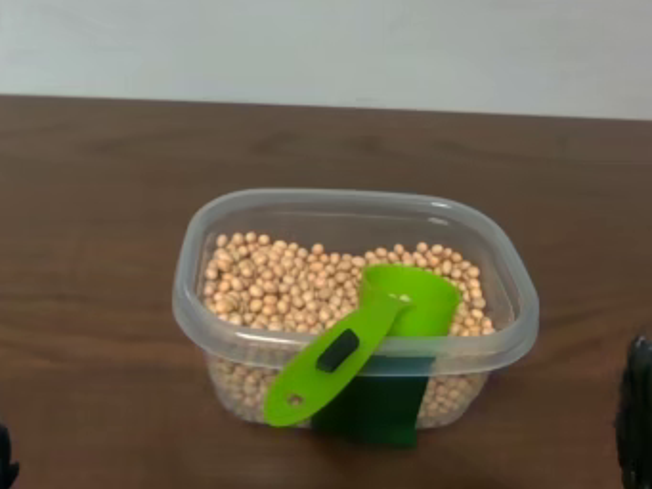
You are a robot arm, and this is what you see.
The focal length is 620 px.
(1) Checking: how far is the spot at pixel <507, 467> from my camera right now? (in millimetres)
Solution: 297 mm
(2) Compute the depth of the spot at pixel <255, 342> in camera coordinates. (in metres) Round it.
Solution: 0.24 m
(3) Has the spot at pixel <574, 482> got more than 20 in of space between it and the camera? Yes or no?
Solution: no
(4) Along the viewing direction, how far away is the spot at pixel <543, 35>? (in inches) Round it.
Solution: 23 in
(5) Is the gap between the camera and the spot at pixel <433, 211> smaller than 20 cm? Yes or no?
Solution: no
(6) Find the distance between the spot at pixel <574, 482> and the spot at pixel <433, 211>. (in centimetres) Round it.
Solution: 14 cm
